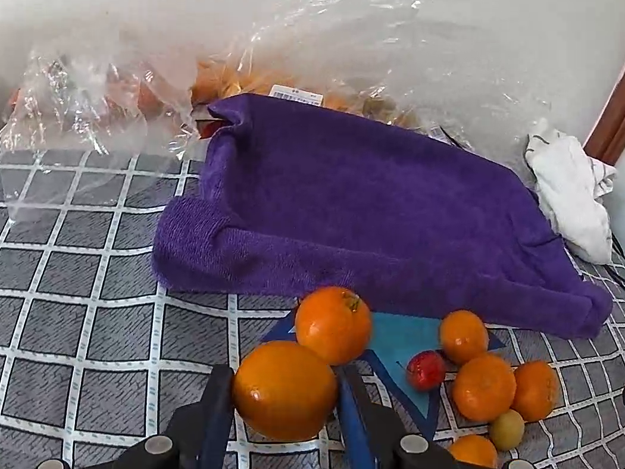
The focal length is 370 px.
the orange at 282,388 grip opening ... 3.1 cm
more distant: the orange at 282,388 or the checked grey cloth ... the checked grey cloth
